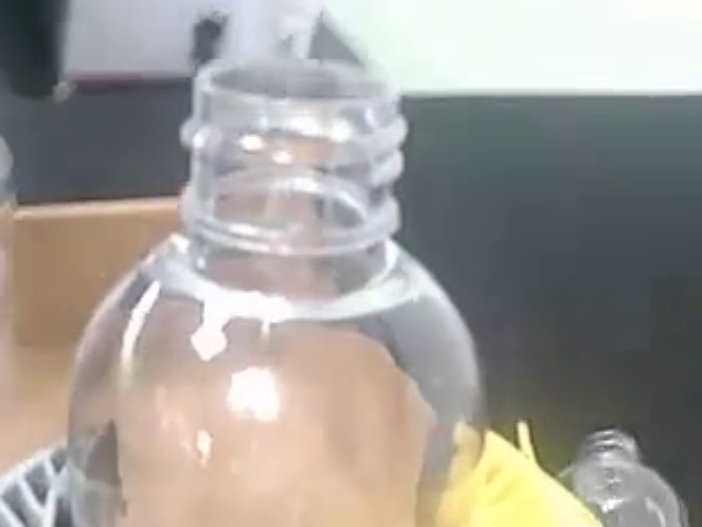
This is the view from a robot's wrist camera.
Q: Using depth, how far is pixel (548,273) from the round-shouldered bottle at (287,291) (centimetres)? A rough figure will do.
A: 41cm
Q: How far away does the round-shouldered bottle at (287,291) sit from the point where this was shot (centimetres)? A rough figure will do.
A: 10cm
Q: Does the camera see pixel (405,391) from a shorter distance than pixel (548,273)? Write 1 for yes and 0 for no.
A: 1
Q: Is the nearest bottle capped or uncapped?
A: It is uncapped.
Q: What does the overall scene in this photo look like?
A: A clear, round-shouldered bottle with a threaded neck fills much of the view. A smaller clear bottle and something yellow are at the lower right. Behind them are a tan surface, a dark grey area and a bright pale area at the top.
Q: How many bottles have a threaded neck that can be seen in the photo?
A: Two bottles have a visible threaded neck.
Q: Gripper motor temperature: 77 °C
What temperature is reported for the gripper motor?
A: 77 °C
